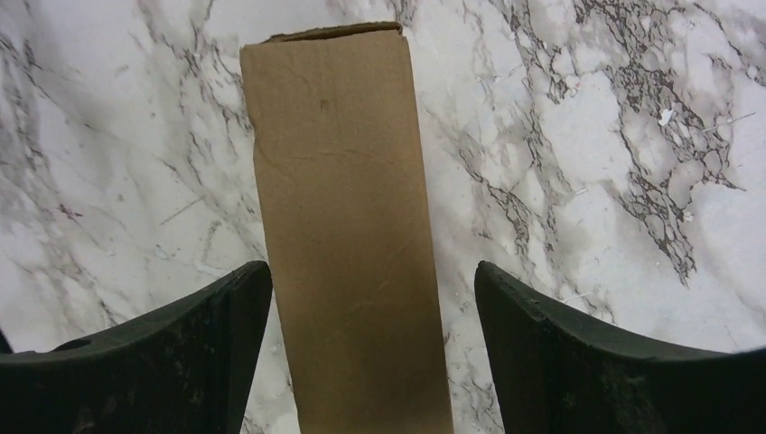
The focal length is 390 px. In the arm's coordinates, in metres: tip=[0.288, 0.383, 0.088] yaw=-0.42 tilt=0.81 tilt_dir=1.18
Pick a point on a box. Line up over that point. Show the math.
Box: pixel (325, 76)
Where the gripper would land: (371, 268)
Error right in the picture: about -0.011 m
Error up in the picture: about 0.064 m
Picture right, in the arm's axes = (cos(yaw), sin(yaw)) = (cos(-0.42), sin(-0.42)) = (0.913, -0.408)
Picture up, in the arm's axes = (-sin(yaw), cos(yaw)) = (0.408, 0.913)
Move = error right * picture right + error up * picture up = -0.011 * (0.913, -0.408) + 0.064 * (0.408, 0.913) = (0.016, 0.063) m
Target = tip + move = (0.288, 0.383) + (0.016, 0.063) = (0.304, 0.446) m
Length of the move = sqrt(0.016^2 + 0.063^2) = 0.065 m
Lined up already (within 0.02 m)? 0.065 >= 0.02, so no
